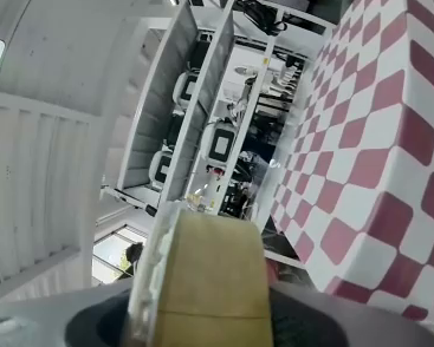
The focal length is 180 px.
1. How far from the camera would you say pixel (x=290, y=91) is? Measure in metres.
4.640 m
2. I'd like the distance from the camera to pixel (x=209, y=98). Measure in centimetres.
191.1 cm
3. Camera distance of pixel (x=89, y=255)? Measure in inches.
99.8 in
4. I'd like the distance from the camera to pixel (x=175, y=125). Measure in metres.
1.680 m
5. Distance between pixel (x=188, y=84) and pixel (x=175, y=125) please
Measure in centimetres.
41.9 cm
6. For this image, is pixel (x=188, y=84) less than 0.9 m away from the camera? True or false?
false
